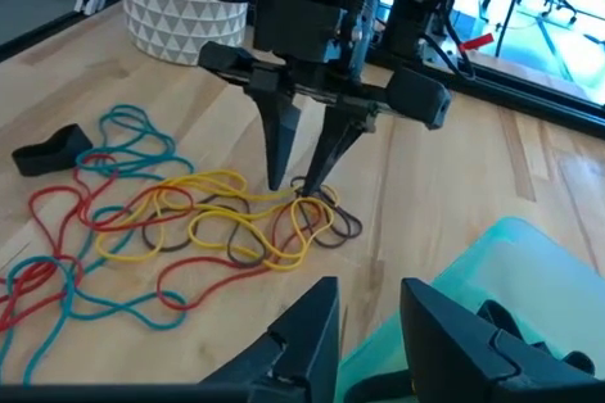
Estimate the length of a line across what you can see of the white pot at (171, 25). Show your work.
True size ≈ 11.9 cm
Edge pixels: (129, 32), (243, 32)
Apparent size = 243 − 129 = 114 px
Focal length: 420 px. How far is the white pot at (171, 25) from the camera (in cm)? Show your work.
Depth = focal length × true size ÷ apparent size = 420 × 11.9 ÷ 114 = 43.8 cm
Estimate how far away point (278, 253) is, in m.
0.302
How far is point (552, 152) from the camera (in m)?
0.520
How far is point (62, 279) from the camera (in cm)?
25.2
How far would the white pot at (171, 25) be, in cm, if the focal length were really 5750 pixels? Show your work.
Depth = focal length × true size ÷ apparent size = 5750 × 11.9 ÷ 114 = 600.2 cm
